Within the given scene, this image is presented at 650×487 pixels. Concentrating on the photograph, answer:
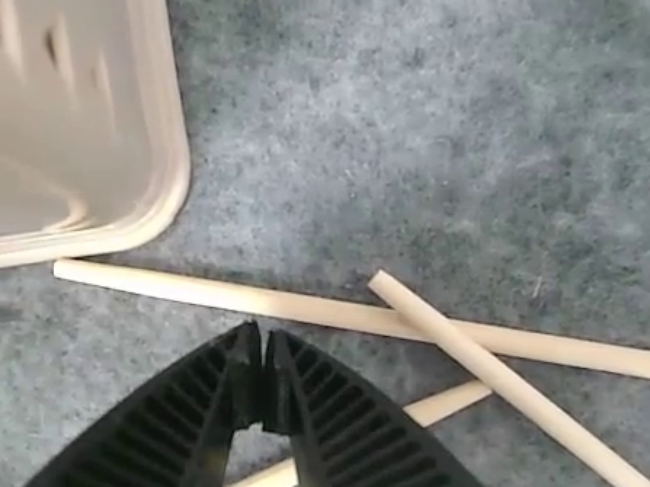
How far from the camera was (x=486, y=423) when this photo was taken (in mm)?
143

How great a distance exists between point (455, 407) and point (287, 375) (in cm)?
4.5

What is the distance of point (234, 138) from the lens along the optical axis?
0.15 m

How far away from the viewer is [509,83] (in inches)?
5.73

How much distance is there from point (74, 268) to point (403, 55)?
0.286 ft

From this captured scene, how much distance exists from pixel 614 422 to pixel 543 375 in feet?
0.06

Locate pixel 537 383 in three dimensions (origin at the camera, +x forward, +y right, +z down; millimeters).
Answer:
(143, 45, 29)

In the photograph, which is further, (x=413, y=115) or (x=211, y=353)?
(x=413, y=115)

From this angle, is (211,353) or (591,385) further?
(591,385)

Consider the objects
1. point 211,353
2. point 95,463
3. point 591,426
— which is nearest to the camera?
point 95,463

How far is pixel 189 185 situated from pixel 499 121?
7.0cm

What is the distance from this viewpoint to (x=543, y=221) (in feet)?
0.47

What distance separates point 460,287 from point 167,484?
78 millimetres

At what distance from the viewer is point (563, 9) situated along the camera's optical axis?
0.475ft

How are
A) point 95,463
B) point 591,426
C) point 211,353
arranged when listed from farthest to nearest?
point 591,426 > point 211,353 > point 95,463

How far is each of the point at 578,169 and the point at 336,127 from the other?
52 millimetres

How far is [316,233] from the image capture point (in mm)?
147

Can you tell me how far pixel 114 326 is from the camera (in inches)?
5.77

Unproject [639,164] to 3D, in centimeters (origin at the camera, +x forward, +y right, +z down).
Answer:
(14.4, 6.6, -1.7)

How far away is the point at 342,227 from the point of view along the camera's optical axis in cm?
14.7

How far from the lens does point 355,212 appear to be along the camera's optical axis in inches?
5.77

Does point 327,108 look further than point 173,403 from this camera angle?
Yes

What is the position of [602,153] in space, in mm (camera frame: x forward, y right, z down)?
(144, 59, -19)
